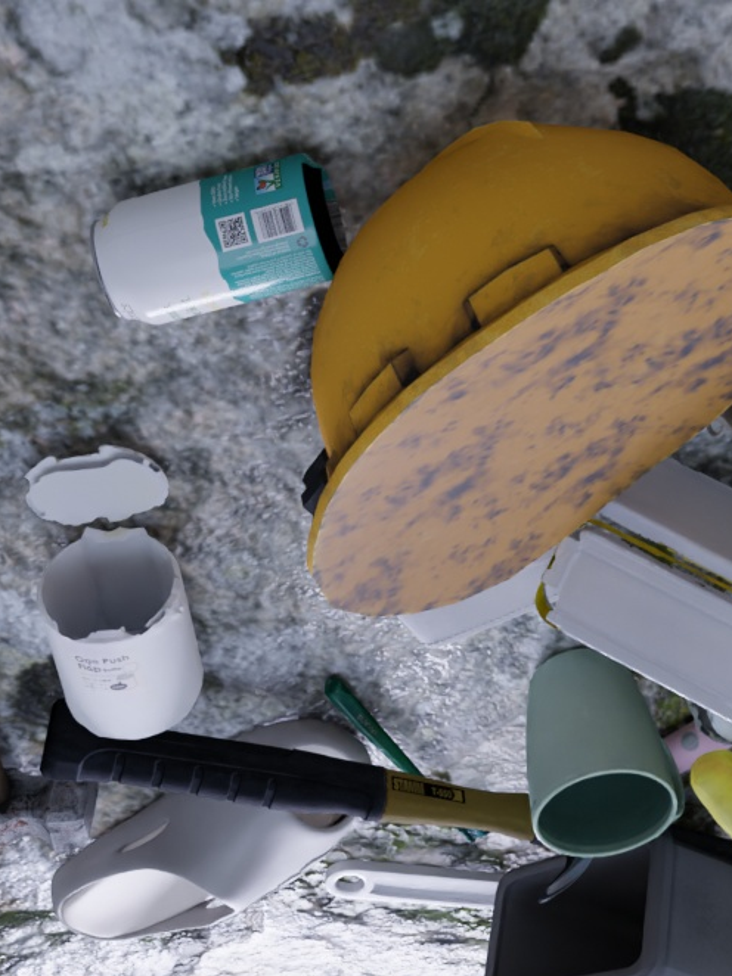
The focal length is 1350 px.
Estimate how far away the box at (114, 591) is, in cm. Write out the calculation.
Edge pixels: (88, 454), (140, 738)
True span ≈ 15.1 cm
Span in the image = √((140 - 88)² + (738 - 454)²) = 289 px
Distance = focal length · true span / span in the image = 1350 · 15.1 / 289 = 70.5 cm
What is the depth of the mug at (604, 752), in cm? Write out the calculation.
Edge pixels: (586, 648), (586, 857)
True span ≈ 12.6 cm
Span in the image = 857 - 648 = 209 px
Distance = focal length · true span / span in the image = 1350 · 12.6 / 209 = 81.4 cm
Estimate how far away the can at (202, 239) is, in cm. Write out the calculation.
Edge pixels: (99, 273), (338, 213)
True span ≈ 10.6 cm
Span in the image = √((338 - 99)² + (273 - 213)²) = 246 px
Distance = focal length · true span / span in the image = 1350 · 10.6 / 246 = 58.2 cm
